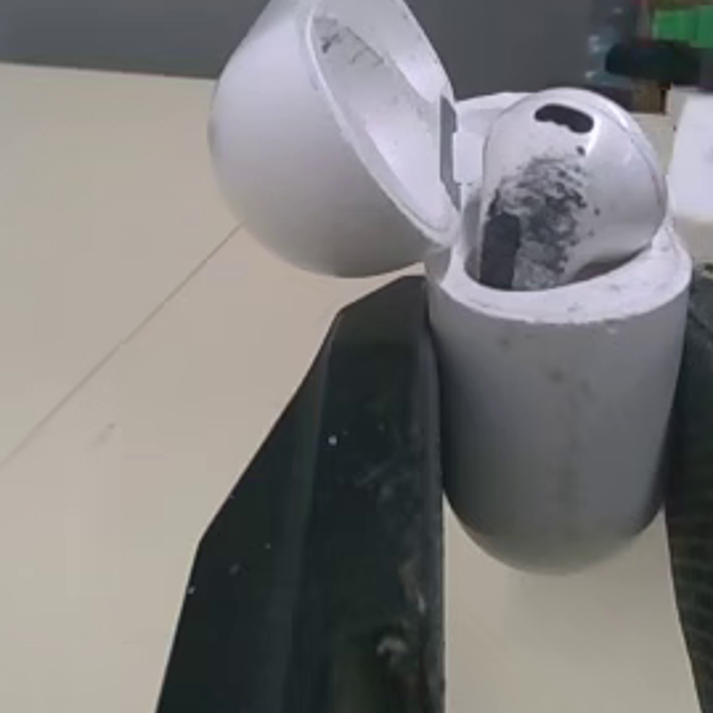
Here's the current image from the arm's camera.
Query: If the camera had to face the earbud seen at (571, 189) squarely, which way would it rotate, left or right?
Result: right
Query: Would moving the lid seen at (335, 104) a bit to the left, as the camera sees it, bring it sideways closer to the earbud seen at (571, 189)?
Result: no
